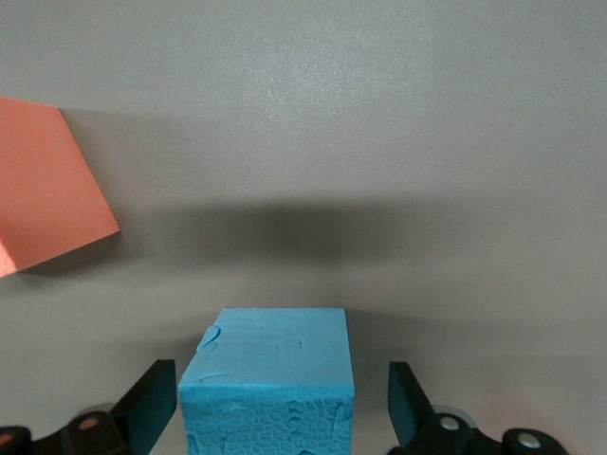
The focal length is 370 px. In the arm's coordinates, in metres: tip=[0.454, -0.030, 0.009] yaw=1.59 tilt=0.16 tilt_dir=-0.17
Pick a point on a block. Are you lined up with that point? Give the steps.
Block: pixel (266, 384)
Where the gripper would land: (283, 370)
Gap right in the picture: about -0.001 m
Gap up in the picture: about 0.022 m (measured in the arm's xy plane; from this camera angle, the point appears below the landing spot)
Picture right, in the arm's axes = (cos(yaw), sin(yaw)) = (cos(1.59), sin(1.59)) = (-0.019, 1.000)
Picture up, in the arm's axes = (-sin(yaw), cos(yaw)) = (-1.000, -0.019)
Move = gap right * picture right + gap up * picture up = -0.001 * (-0.019, 1.000) + 0.022 * (-1.000, -0.019) = (-0.022, -0.001) m
New position = tip + move = (0.454, -0.030) + (-0.022, -0.001) = (0.432, -0.031) m
Length of the move = sqrt((-0.022)^2 + (-0.001)^2) = 0.022 m
Lined up (within 0.02 m)? 0.022 >= 0.02, so no
